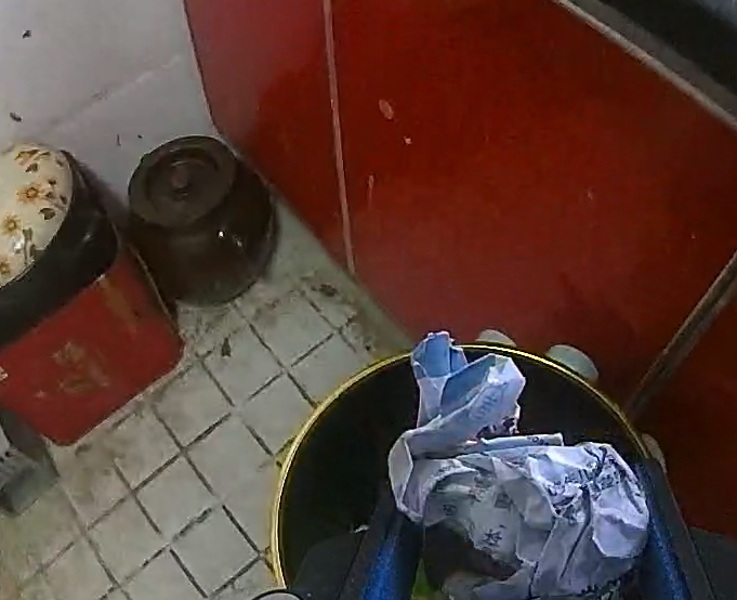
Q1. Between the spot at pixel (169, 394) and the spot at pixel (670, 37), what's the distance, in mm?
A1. Approximately 888 millimetres.

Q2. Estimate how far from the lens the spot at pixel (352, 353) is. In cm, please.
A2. The camera is 99.4 centimetres from the spot at pixel (352, 353).

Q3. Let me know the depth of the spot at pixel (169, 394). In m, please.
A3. The depth is 0.974 metres.

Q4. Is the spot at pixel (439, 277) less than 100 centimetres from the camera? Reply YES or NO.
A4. YES

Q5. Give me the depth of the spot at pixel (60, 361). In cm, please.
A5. Approximately 80.1 centimetres.

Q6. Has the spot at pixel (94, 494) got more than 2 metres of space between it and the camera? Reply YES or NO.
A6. NO

